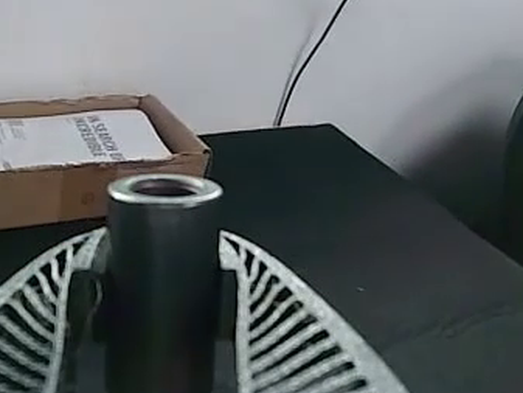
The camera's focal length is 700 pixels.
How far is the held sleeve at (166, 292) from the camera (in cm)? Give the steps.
True size ~ 2.2 cm
Edges: (101, 286), (221, 297)
Size in pixels = sqrt((221 - 101)**2 + (297 - 286)**2) = 121 px
Distance = focal length * true size / size in pixels = 700 * 2.2 / 121 = 12.7 cm
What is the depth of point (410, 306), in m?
0.526
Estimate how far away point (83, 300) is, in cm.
11.8
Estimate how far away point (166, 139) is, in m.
0.604
